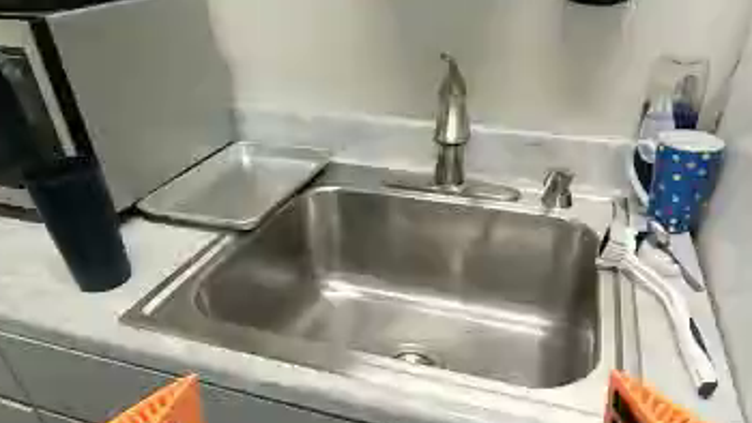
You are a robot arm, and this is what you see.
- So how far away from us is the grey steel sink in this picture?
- approx. 1007 millimetres
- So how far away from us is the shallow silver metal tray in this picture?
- approx. 982 millimetres
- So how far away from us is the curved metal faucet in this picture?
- approx. 881 millimetres
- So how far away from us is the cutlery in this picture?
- approx. 790 millimetres
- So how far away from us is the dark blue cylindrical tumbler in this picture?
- approx. 665 millimetres
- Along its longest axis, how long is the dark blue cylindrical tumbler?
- approx. 179 millimetres
